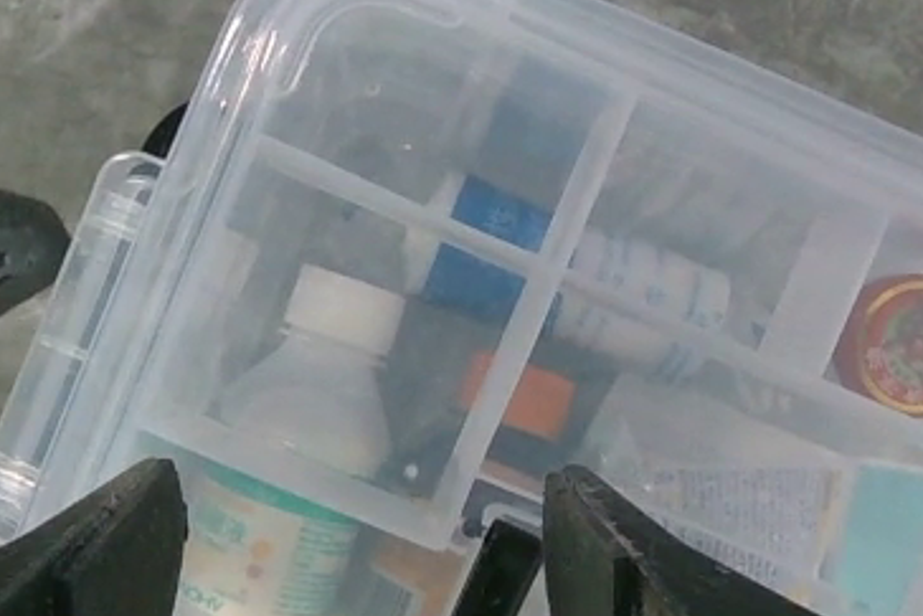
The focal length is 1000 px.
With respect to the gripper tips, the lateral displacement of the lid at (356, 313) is 0.4 cm left.
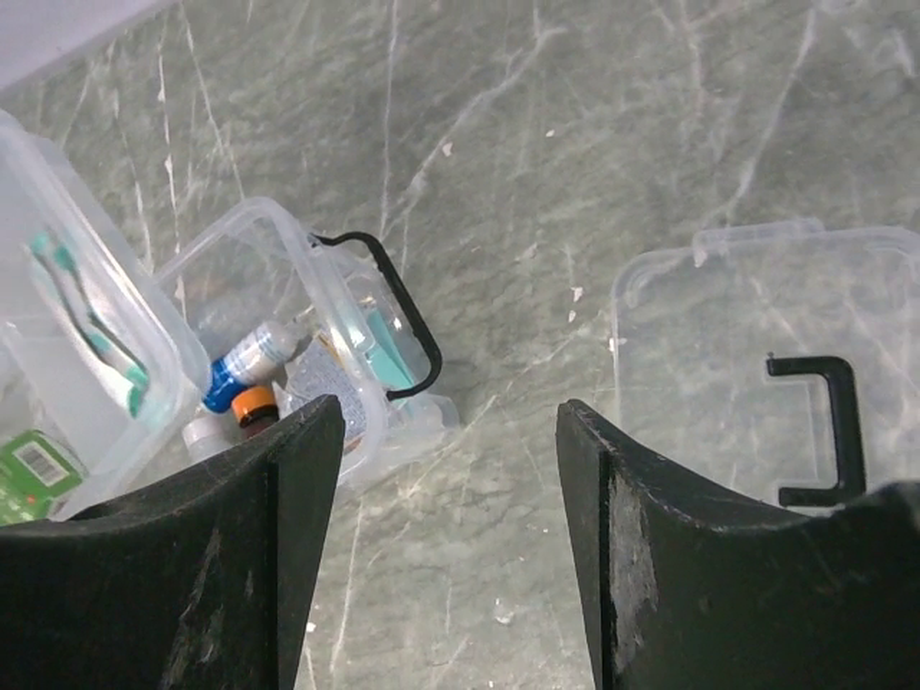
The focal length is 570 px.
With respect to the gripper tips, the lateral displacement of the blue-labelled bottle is 14.3 cm left.
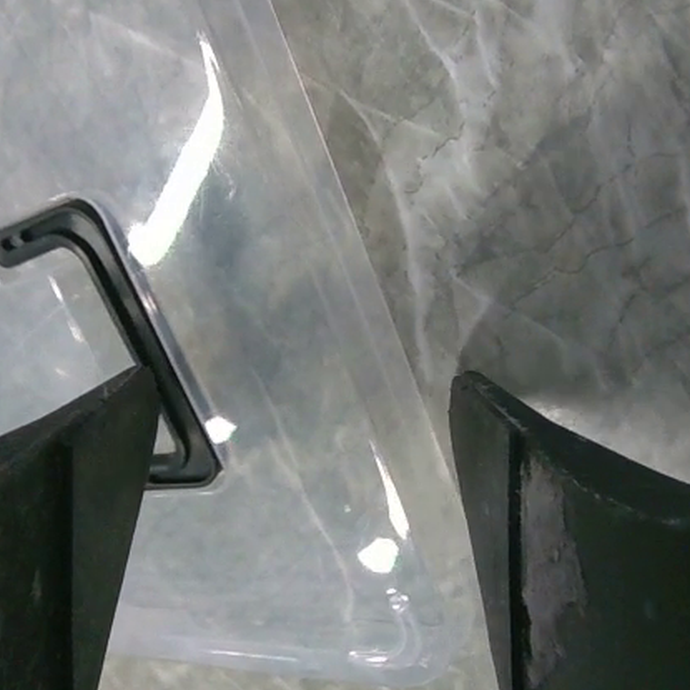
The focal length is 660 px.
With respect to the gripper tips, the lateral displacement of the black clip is 6.7 cm left.
